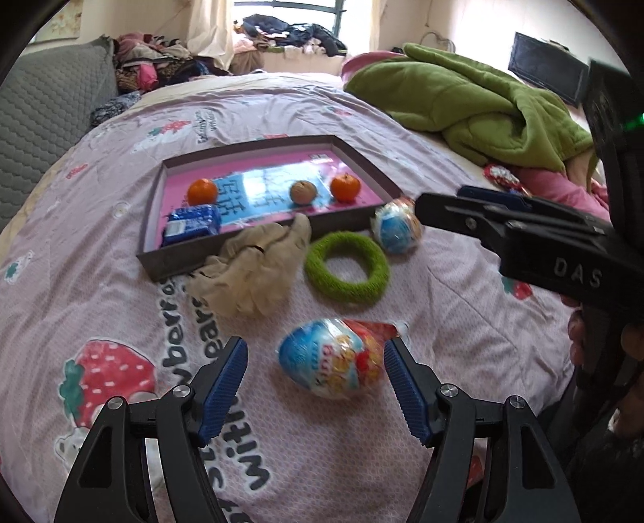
* **width across the cream scrunchie:** 9.6cm
* **range to the cream scrunchie:** 16.4cm
